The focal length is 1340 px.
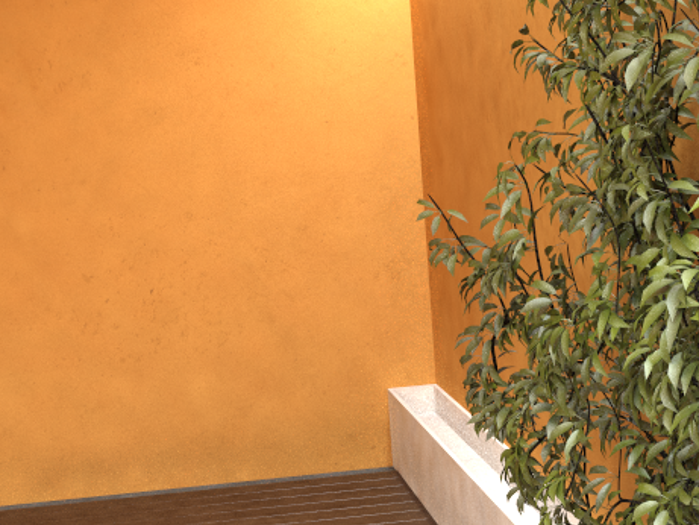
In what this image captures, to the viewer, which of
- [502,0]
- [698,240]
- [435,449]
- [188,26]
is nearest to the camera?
[698,240]

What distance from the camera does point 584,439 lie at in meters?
2.98

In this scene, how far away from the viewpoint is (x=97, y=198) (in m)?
6.51

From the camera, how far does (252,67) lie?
656 cm

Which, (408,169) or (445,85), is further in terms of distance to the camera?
(408,169)

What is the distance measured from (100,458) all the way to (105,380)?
1.30ft

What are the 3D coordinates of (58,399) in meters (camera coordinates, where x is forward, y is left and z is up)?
(6.58, 1.44, -0.68)

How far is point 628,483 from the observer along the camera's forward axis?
4187 millimetres

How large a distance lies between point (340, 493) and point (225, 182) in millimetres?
1602

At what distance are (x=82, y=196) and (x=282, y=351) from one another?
1.26 meters

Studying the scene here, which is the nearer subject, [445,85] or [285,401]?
[445,85]

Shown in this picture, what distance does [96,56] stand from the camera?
253 inches

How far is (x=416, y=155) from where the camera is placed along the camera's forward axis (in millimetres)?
6733

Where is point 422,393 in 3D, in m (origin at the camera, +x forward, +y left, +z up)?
(6.85, -0.36, -0.66)

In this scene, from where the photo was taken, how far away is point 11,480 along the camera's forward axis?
6.58 m

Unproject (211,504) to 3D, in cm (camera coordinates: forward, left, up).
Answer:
(636, 65, -114)

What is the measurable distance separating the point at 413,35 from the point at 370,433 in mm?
1999

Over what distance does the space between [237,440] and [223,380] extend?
1.04 feet

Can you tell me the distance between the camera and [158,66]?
648 centimetres

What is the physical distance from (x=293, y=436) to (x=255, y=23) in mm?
2063

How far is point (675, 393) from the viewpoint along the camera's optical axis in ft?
9.31

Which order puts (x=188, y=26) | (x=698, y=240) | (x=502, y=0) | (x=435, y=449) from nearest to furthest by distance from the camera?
(x=698, y=240)
(x=502, y=0)
(x=435, y=449)
(x=188, y=26)

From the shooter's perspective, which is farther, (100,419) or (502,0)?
(100,419)
